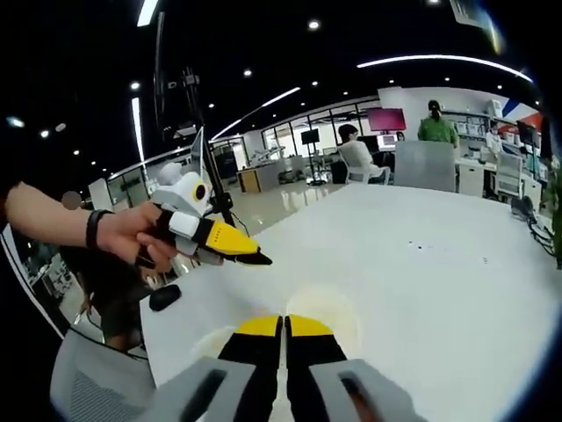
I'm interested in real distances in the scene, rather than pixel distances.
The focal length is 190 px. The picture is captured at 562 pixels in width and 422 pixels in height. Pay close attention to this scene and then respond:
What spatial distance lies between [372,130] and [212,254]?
2897 millimetres

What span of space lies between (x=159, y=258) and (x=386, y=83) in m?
5.56

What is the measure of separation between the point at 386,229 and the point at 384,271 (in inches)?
8.08

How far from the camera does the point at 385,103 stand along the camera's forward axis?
3.43 m

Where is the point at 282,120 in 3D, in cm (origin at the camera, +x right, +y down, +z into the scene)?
(2.0, -354.7, 551.8)

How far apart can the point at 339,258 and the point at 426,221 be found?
0.35m

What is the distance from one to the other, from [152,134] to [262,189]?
3414mm

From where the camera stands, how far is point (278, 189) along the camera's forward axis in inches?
197.53

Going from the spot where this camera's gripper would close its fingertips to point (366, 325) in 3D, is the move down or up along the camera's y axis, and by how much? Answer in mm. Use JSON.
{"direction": "down", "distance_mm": 101}

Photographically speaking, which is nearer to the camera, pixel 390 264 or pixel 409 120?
pixel 390 264

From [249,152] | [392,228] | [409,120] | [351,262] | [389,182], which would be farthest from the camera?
[249,152]

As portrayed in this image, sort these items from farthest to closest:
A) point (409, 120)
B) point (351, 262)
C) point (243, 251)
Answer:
point (409, 120)
point (351, 262)
point (243, 251)

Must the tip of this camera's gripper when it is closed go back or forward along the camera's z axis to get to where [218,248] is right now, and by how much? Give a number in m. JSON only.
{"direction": "forward", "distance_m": 0.037}

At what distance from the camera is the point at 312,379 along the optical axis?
49mm

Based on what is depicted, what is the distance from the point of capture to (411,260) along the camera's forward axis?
0.34 m

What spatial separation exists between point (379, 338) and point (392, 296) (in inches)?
3.63

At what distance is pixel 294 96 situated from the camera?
163.94 inches

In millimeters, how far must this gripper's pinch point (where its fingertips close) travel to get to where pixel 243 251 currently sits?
69

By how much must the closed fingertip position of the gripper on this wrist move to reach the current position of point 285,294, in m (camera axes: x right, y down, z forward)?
(-0.003, 0.083, 0.222)

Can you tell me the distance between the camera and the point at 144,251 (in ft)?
0.66

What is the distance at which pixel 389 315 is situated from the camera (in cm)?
23.8

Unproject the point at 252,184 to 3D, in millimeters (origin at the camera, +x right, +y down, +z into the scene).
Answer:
(-788, -1118, 4837)

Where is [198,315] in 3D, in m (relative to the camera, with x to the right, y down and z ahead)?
(-0.177, 0.189, 0.328)

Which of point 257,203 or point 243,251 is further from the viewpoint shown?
point 257,203

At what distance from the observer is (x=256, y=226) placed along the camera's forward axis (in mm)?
2857

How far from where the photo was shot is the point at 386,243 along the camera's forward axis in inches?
16.72
